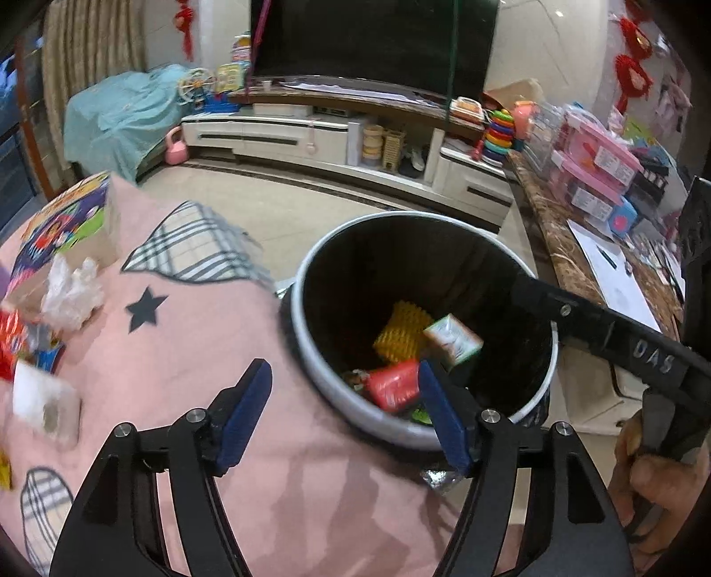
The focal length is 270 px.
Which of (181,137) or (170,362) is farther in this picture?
(181,137)

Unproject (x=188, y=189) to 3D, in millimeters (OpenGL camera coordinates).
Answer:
(-834, 557, -1249)

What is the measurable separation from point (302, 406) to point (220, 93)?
175.9 cm

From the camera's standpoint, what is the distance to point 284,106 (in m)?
1.089

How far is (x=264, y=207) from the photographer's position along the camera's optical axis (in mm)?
1145

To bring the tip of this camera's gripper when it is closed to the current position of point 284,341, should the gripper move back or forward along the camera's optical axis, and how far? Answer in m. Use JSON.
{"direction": "forward", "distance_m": 0.047}

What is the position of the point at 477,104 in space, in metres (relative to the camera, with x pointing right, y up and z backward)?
(0.568, 0.785, -0.842)

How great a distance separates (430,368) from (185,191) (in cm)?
154.2

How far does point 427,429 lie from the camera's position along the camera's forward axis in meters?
0.118

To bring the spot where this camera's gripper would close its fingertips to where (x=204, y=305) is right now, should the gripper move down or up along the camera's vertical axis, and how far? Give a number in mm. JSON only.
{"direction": "up", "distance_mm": 25}

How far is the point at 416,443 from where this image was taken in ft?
0.411

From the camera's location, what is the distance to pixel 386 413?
0.124 meters

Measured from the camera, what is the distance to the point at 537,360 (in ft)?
0.536

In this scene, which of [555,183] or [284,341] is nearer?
[284,341]

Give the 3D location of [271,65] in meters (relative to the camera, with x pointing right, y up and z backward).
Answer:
(-0.366, 1.186, -1.033)

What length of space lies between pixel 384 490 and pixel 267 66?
164.1 cm

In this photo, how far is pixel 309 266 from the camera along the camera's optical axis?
0.629ft

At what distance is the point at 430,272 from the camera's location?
276 millimetres

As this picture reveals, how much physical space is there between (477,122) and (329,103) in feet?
2.097

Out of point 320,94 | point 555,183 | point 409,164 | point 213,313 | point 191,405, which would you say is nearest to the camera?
point 191,405

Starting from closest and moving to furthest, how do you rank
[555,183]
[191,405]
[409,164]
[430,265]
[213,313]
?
[191,405] → [213,313] → [430,265] → [555,183] → [409,164]

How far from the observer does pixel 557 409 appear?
1.623 ft

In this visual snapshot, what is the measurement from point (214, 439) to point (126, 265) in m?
0.246

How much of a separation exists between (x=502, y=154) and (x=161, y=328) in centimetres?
115.3

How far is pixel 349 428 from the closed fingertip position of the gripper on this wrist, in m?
0.045

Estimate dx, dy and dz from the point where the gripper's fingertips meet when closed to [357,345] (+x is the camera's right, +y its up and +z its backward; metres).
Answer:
(0.018, -0.024, -0.164)
